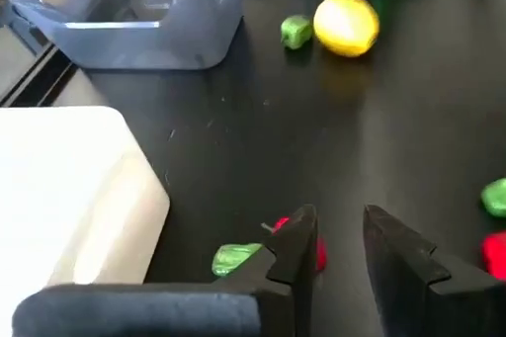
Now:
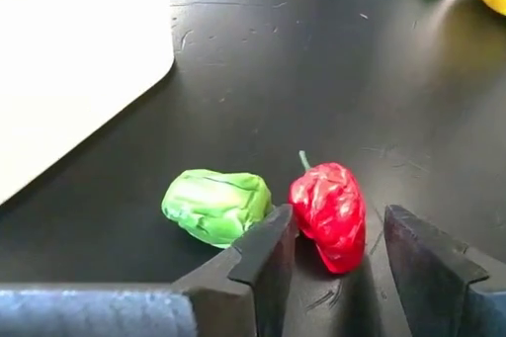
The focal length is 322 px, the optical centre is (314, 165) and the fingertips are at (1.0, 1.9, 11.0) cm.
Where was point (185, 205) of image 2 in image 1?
[224, 267]
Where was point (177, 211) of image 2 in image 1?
[220, 271]
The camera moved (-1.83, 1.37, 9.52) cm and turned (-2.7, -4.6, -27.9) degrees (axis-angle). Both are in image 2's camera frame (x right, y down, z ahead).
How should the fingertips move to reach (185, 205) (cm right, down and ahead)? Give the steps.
Match in image 1: (224, 267)
Lens distortion: small
With the camera's turn undone = (224, 267) rotated by (2.7, 4.6, 27.9) degrees = (219, 203)
Parallax in x = 219 − 185 = 34 px
Pixels from centre = 219 − 314 = -95 px
Depth = (focal length × move right − pixels from centre × move ahead) ÷ parallax = (322 × (-1.83) − (-95) × 9.52) ÷ 34 = (-589.26 − (-904.4)) ÷ 34 = 315.14 ÷ 34 = 9.3 cm
Right of the camera = (x − centre x) × depth ÷ focal length = (185 − 314) × 9.3 ÷ 322 = -3.7 cm
Down from the camera = (y − centre y) × depth ÷ focal length = (205 − 165) × 9.3 ÷ 322 = 1.2 cm
From the fingertips = (right, down, depth) − fingertips = (-3.7, 1.2, 9.3) − (1.0, 1.9, 11.0) = (-4.7, -0.7, -1.7) cm
Is that point where the fingertips would close? maybe
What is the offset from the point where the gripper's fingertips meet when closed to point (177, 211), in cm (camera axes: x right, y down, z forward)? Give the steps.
Match in image 1: (220, 271)
Lens distortion: small
With the camera's turn undone = (220, 271) rotated by (2.7, 4.6, 27.9) degrees = (214, 205)
Parallax in x = 214 − 177 = 37 px
Pixels from centre = 214 − 314 = -100 px
Depth = (focal length × move right − pixels from centre × move ahead) ÷ parallax = (322 × (-1.83) − (-100) × 9.52) ÷ 37 = (-589.26 − (-952)) ÷ 37 = 362.74 ÷ 37 = 9.8 cm
Right of the camera = (x − centre x) × depth ÷ focal length = (177 − 314) × 9.8 ÷ 322 = -4.2 cm
Down from the camera = (y − centre y) × depth ÷ focal length = (211 − 165) × 9.8 ÷ 322 = 1.4 cm
From the fingertips = (right, down, depth) − fingertips = (-4.2, 1.4, 9.8) − (1.0, 1.9, 11.0) = (-5.2, -0.5, -1.2) cm
Is that point where the fingertips would close? no
